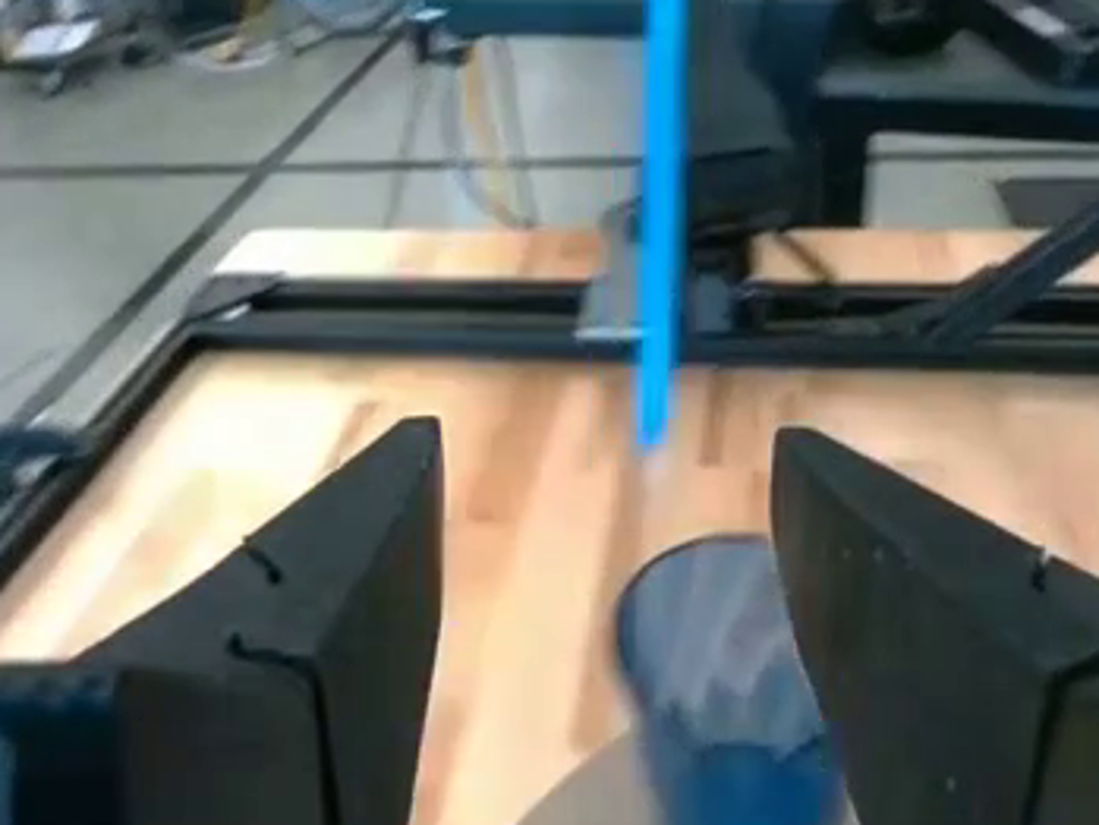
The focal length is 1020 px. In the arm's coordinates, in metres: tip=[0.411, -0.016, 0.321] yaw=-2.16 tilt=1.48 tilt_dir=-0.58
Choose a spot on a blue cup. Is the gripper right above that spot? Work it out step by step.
Blue cup: at (728, 722)
Where the gripper would land: below the image
Gap right in the image ≈ 0.037 m
Gap up in the image ≈ 0.128 m
Image right, in the arm's axes = (cos(yaw), sin(yaw)) = (cos(-2.16), sin(-2.16)) = (-0.556, -0.831)
Image up, in the arm's axes = (-sin(yaw), cos(yaw)) = (0.831, -0.556)
Move = gap right * image right + gap up * image up = 0.037 * (-0.556, -0.831) + 0.128 * (0.831, -0.556) = (0.086, -0.102) m
Target = tip + move = (0.411, -0.016) + (0.086, -0.102) = (0.497, -0.118) m
Distance to move = sqrt(0.086^2 + (-0.102)^2) = 0.133 m
Lined up (within 0.02 m)? 0.133 >= 0.02, so no
